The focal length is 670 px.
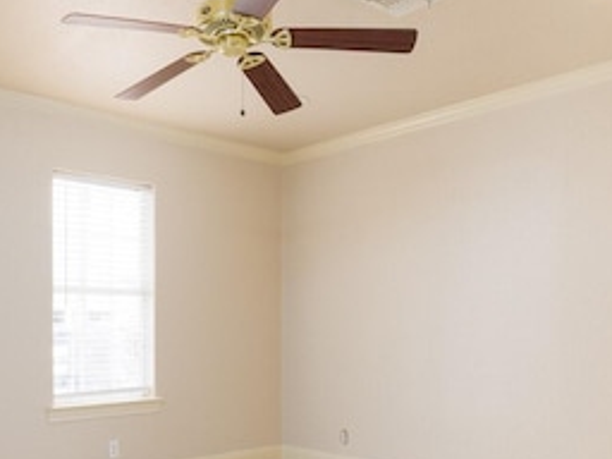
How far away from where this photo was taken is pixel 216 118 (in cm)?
492

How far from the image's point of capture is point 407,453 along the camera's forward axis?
4.90 metres

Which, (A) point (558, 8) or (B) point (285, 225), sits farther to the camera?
(B) point (285, 225)

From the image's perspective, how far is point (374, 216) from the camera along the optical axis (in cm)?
538

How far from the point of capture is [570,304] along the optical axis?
4.41m

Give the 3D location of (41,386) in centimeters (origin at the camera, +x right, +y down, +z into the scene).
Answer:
(-173, 102, 404)

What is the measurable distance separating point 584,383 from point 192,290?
269cm

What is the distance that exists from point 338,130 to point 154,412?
2558 millimetres

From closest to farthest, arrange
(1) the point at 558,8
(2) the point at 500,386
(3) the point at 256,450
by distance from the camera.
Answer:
1. (1) the point at 558,8
2. (2) the point at 500,386
3. (3) the point at 256,450

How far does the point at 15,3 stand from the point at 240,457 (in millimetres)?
3765

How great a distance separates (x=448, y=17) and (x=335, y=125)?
5.76ft

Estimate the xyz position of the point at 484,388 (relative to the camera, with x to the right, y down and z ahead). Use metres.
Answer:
(1.14, 1.08, 4.65)

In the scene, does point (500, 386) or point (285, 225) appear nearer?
point (500, 386)

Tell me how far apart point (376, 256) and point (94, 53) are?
2.63 meters

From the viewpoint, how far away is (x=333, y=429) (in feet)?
17.6

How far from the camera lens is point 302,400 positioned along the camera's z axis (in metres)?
5.60

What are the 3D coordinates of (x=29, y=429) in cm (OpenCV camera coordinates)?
(-178, 128, 393)

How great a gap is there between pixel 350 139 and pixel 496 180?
1.24 m

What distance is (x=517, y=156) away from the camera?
4734mm

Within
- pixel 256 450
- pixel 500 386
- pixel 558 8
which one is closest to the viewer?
pixel 558 8

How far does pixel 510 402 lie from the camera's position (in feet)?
14.9

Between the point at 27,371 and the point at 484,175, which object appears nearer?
the point at 27,371

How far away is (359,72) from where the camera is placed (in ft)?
13.8
